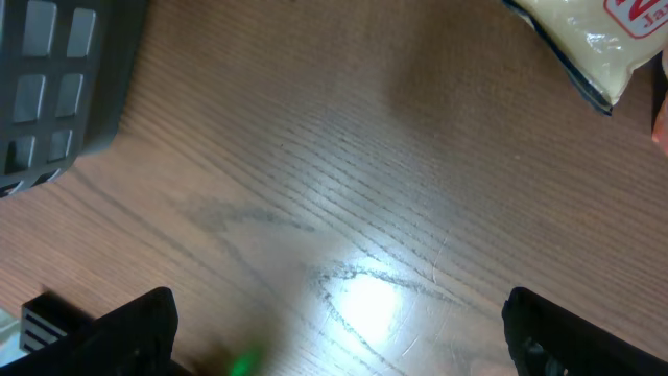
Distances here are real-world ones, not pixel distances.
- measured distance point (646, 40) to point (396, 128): 11.3 cm
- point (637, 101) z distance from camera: 16.7 cm
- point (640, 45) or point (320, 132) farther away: Point (320, 132)
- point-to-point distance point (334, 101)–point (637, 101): 15.6 cm
